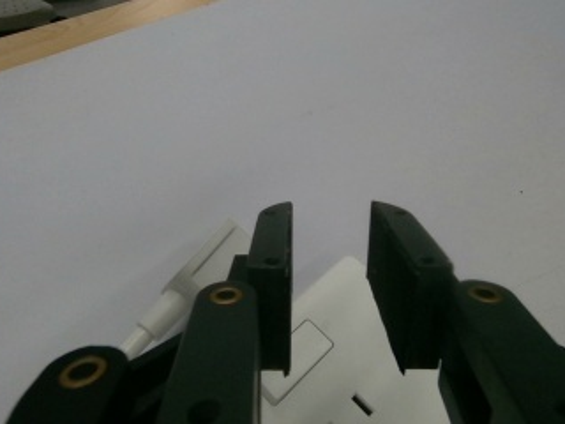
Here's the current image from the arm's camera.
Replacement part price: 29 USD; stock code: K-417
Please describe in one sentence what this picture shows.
The picture shows the two dark jaws of a gripper above a pale surface, with a white object bearing a rectangular outline and a dark slit beneath them and a white cabled piece to the left.

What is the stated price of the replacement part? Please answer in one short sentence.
The replacement part is priced at 29 USD.

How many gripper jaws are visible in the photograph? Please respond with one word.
Two

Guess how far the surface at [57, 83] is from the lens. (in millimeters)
Roughly 274 millimetres.

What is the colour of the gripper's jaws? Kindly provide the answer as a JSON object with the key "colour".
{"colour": "black"}

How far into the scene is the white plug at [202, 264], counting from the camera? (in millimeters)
About 145 millimetres.

